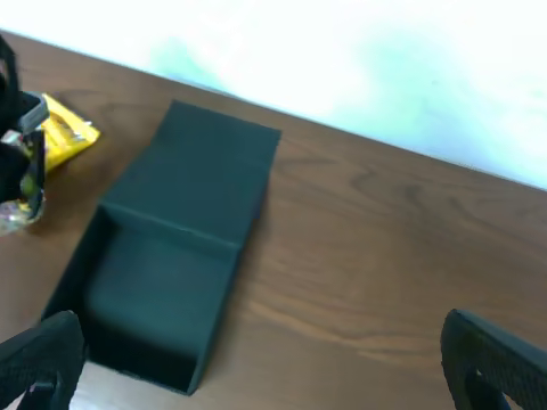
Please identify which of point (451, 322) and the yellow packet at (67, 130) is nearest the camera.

point (451, 322)

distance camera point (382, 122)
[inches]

25.0

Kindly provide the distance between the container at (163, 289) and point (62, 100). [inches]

15.0

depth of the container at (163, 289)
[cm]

52.1

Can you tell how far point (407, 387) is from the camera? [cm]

51.1

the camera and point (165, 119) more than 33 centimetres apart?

Yes

